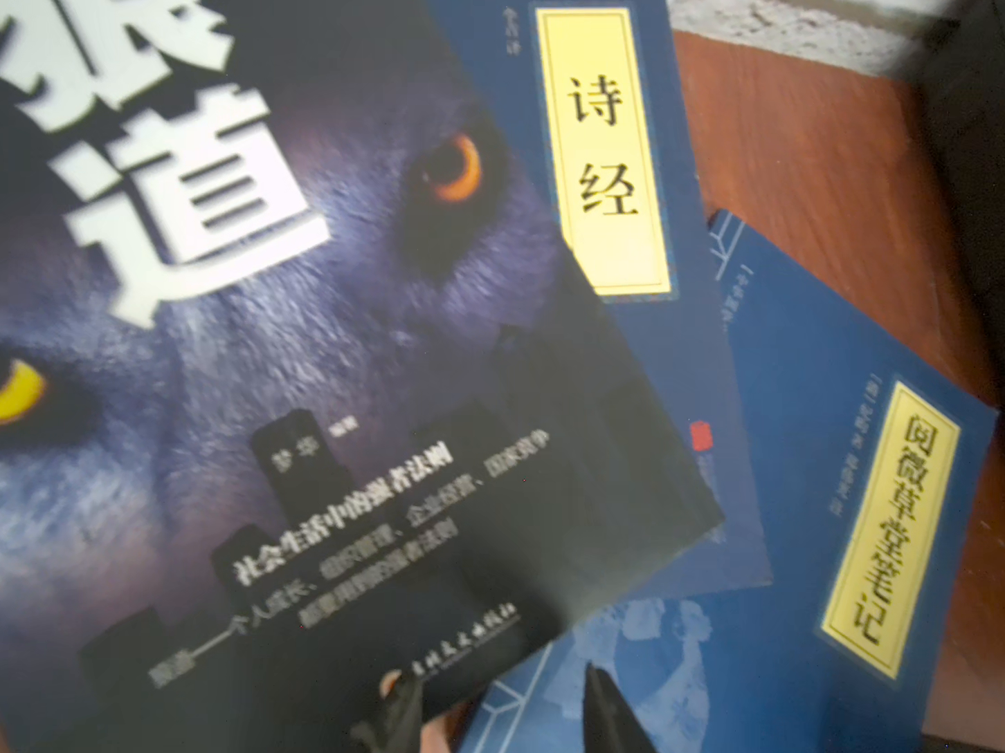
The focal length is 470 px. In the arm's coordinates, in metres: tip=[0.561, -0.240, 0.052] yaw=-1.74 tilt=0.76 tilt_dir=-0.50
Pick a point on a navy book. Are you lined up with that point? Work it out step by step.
Navy book: at (570, 65)
Where the gripper would land if lowered straight down: (501, 674)
Offset right in the picture ≈ 0.020 m
Offset up in the picture ≈ 0.154 m
Picture right, in the arm's axes = (cos(yaw), sin(yaw)) = (cos(-1.74), sin(-1.74)) = (-0.168, -0.986)
Picture up, in the arm's axes = (-sin(yaw), cos(yaw)) = (0.986, -0.168)
Move = offset right × picture right + offset up × picture up = 0.020 × (-0.168, -0.986) + 0.154 × (0.986, -0.168) = (0.148, -0.046) m
New position = tip + move = (0.561, -0.240) + (0.148, -0.046) = (0.709, -0.286) m
Distance to move = √(0.148² + (-0.046)²) = 0.155 m
Lined up (within 0.02 m)? 0.155 ≥ 0.02, so no
